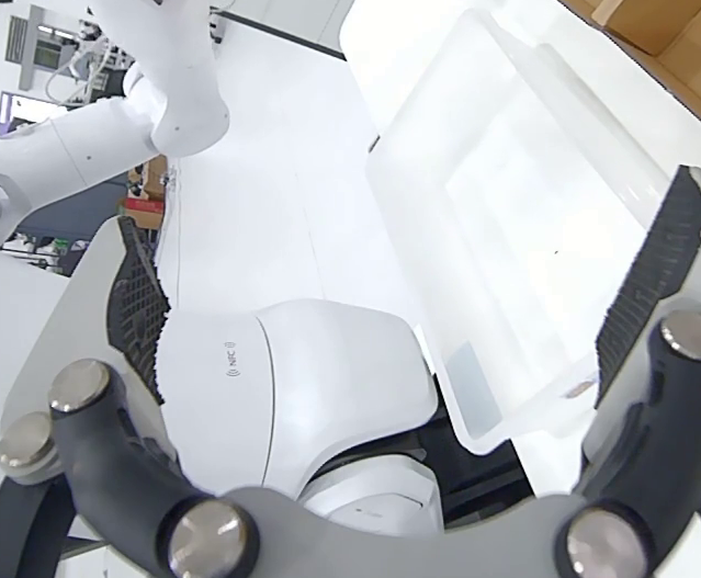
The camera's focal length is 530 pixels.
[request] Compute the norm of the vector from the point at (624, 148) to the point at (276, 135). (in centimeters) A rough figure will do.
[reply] 336 centimeters
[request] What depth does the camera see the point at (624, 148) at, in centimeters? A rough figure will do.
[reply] 37 centimeters
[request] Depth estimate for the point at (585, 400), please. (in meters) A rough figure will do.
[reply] 0.40 meters
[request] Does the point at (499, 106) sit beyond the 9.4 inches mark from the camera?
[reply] Yep
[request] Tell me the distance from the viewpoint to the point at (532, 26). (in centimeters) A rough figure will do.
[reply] 46 centimeters
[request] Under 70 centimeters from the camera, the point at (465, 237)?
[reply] Yep
